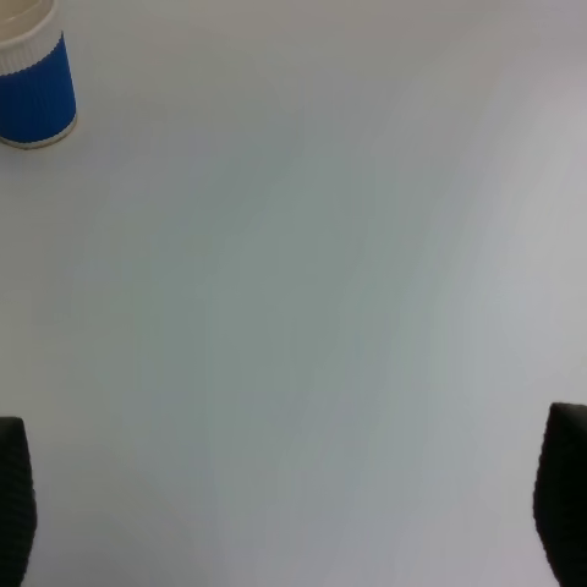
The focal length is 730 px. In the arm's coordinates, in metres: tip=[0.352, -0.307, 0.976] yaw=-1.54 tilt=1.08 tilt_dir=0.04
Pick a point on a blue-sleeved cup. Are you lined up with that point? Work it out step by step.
Blue-sleeved cup: at (4, 45)
Where the gripper would land if it went straight down: below the image
Gap right in the image ≈ -0.149 m
Gap up in the image ≈ 0.318 m
Image right, in the arm's axes = (cos(yaw), sin(yaw)) = (cos(-1.54), sin(-1.54)) = (0.031, -1.000)
Image up, in the arm's axes = (-sin(yaw), cos(yaw)) = (1.000, 0.031)
Move = gap right × image right + gap up × image up = -0.149 × (0.031, -1.000) + 0.318 × (1.000, 0.031) = (0.313, 0.159) m
Target = tip + move = (0.352, -0.307) + (0.313, 0.159) = (0.665, -0.148) m
Length of the move = √(0.313² + 0.159²) = 0.351 m
Lined up (within 0.02 m)? 0.351 ≥ 0.02, so no
